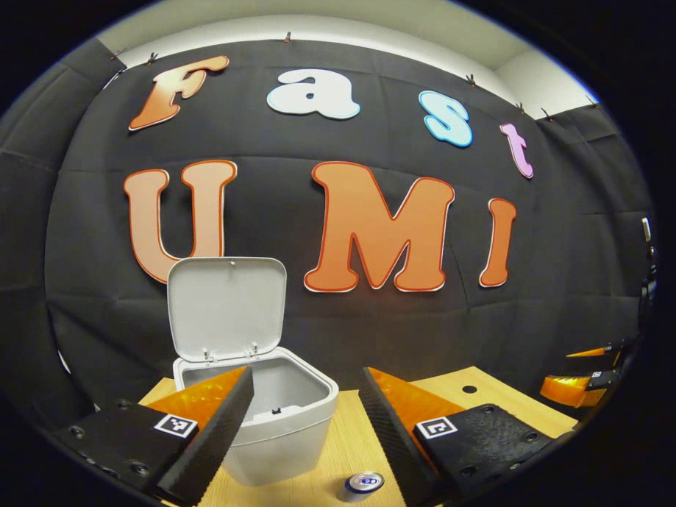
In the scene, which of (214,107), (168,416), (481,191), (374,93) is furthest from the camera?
(481,191)

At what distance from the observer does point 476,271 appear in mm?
662

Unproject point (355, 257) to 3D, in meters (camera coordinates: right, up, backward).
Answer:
(0.043, -0.012, -0.562)

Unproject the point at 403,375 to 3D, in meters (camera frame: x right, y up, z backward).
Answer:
(0.239, -0.464, -0.687)

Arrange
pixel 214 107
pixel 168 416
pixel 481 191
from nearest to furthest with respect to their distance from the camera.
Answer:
1. pixel 168 416
2. pixel 214 107
3. pixel 481 191

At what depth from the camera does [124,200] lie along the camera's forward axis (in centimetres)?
43.4

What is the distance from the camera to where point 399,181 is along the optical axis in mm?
562

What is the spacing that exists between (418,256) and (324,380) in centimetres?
41.5

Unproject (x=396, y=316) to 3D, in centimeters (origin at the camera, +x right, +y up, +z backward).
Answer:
(16.5, -19.5, -62.1)

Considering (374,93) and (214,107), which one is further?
(374,93)

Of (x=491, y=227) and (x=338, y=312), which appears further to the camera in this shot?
(x=491, y=227)

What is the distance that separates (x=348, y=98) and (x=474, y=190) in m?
0.47

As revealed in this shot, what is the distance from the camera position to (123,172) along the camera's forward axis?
1.379 ft

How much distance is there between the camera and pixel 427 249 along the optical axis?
0.60 meters

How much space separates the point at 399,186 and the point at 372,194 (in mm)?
80

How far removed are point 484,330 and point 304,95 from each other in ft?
3.43

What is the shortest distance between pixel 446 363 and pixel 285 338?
0.60 m

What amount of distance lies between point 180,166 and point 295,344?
23.88 inches

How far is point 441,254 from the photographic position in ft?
2.02

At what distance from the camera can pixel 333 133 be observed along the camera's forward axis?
52.5 centimetres

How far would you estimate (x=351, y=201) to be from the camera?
0.54m

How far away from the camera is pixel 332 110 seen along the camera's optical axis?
513 mm

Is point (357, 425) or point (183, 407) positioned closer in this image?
point (183, 407)
